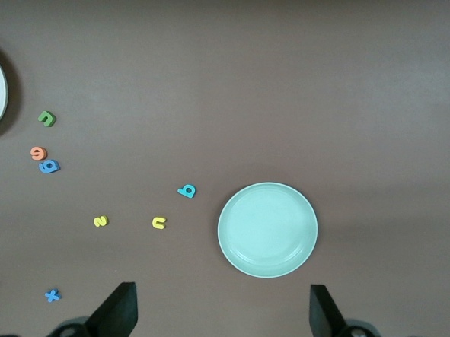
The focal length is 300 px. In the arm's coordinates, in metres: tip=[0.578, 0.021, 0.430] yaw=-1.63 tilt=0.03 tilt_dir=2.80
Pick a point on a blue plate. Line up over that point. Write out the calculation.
Blue plate: at (268, 224)
Where the gripper would land: (239, 183)
Gap right in the image ≈ 0.058 m
Gap up in the image ≈ -0.087 m
Image right, in the arm's axes = (cos(yaw), sin(yaw)) = (cos(-1.63), sin(-1.63)) = (-0.059, -0.998)
Image up, in the arm's axes = (-sin(yaw), cos(yaw)) = (0.998, -0.059)
Move = gap right × image right + gap up × image up = 0.058 × (-0.059, -0.998) + (-0.087) × (0.998, -0.059) = (-0.090, -0.053) m
New position = tip + move = (0.578, 0.021) + (-0.090, -0.053) = (0.488, -0.032) m
Length of the move = √((-0.090)² + (-0.053)²) = 0.104 m
Already lined up (within 0.02 m)? 0.104 ≥ 0.02, so no
